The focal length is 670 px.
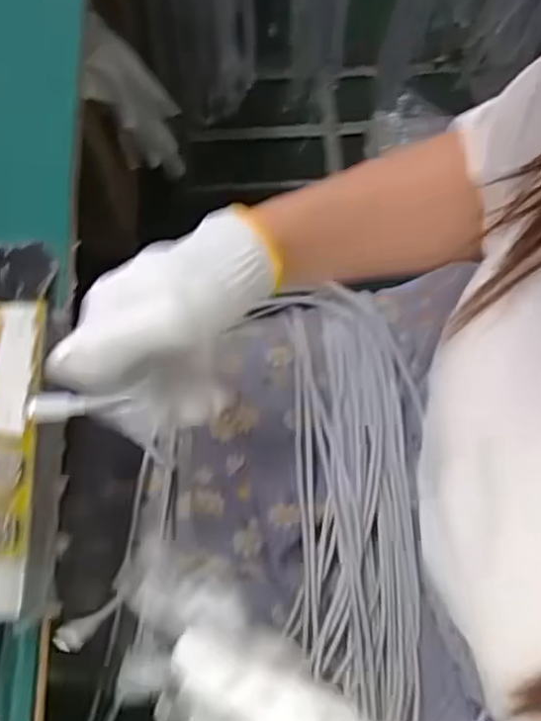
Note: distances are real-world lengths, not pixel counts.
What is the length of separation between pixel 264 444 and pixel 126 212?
2.089 feet

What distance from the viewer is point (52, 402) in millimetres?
312

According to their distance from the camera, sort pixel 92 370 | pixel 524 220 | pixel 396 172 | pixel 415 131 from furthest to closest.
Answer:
pixel 415 131, pixel 396 172, pixel 92 370, pixel 524 220

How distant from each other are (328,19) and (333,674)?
0.974 metres

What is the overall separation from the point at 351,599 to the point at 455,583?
14.1 cm

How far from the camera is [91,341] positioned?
32.2 cm

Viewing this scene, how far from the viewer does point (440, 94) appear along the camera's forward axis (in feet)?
3.628

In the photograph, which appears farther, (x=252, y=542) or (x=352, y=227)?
(x=252, y=542)

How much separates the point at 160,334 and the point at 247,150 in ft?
3.062

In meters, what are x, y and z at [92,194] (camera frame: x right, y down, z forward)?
(-0.265, -0.248, 0.974)

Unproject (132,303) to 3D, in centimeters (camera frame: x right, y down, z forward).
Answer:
(-6.8, -2.9, 32.5)

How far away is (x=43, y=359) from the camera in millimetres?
321

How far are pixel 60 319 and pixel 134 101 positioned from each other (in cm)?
61.2

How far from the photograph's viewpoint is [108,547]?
1.494ft

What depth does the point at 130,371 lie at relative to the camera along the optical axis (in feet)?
1.081

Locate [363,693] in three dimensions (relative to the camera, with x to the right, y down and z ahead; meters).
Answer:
(0.058, 0.207, 0.448)

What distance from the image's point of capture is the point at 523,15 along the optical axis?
0.807 meters

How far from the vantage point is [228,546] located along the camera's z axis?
0.476 meters

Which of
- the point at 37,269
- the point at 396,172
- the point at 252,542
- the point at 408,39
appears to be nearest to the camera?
the point at 37,269

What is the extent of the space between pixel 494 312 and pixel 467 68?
2.750ft

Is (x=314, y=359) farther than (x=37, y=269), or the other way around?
(x=314, y=359)

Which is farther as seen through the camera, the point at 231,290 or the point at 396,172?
the point at 396,172

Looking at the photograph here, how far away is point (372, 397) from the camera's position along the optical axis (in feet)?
1.589
